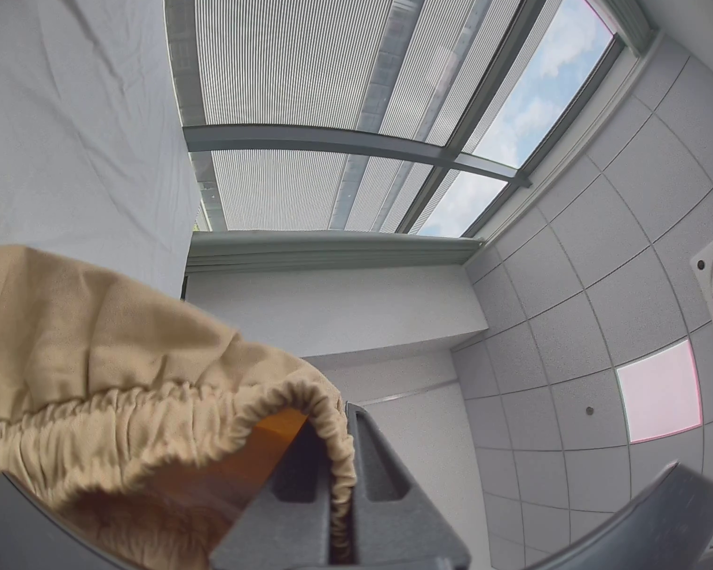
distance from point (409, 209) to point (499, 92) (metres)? 1.106 m
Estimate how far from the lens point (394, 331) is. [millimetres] 2124 mm
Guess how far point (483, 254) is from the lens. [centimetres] 246.9 cm
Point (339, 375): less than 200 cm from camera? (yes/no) No
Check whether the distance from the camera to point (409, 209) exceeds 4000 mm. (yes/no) No
